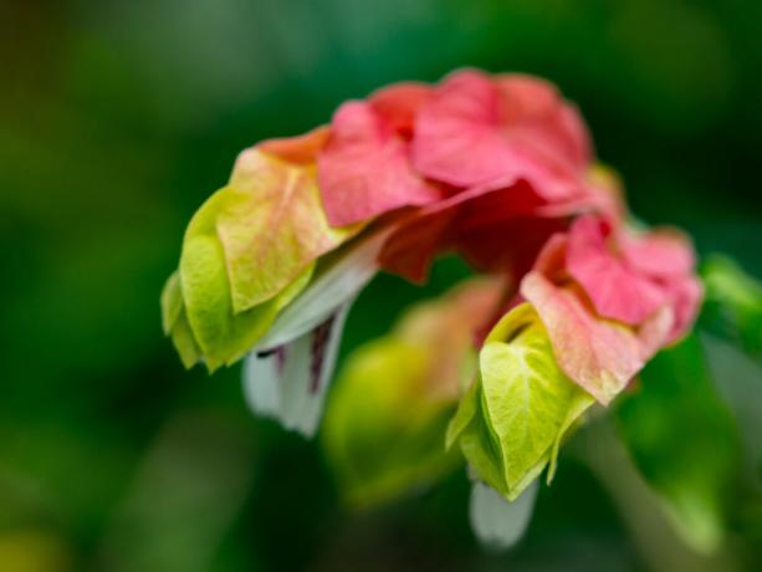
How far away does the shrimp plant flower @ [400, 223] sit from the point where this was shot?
Approximately 17.5 centimetres
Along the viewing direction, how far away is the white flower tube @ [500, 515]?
Approximately 17.7 centimetres
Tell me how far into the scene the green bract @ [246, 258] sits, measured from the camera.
Approximately 16.4 centimetres
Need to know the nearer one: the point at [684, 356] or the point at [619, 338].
The point at [619, 338]
